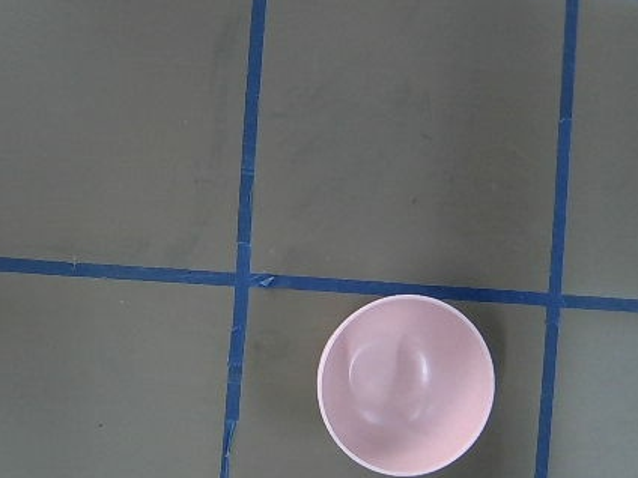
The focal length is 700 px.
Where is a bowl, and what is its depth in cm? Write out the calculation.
Pixel: (405, 378)
Edges: (406, 295), (406, 475)
Size in pixels = 475 - 295 = 180 px
True size ≈ 12.0 cm
Depth = focal length × true size / size in pixels = 700 × 12.0 / 180 = 46.7 cm
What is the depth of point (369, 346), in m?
0.505
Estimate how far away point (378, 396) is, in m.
0.508
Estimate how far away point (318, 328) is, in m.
0.505
